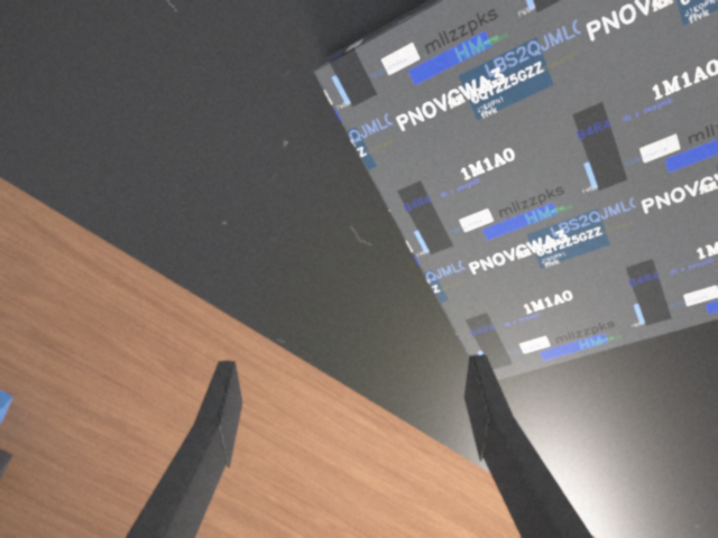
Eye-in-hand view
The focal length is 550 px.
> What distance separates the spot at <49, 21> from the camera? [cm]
Relative to the camera, the spot at <49, 21> sits at a depth of 24.5 cm.
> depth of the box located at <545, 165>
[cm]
Seen from the camera, the box located at <545, 165> lies at a depth of 22.4 cm.
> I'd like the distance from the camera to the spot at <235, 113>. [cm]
The spot at <235, 113> appears at a camera distance of 25.5 cm.
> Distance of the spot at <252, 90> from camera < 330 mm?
Yes.
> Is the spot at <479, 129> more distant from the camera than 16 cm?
Yes.
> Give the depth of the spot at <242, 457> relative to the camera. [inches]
The distance from the camera to the spot at <242, 457> is 69.5 in.
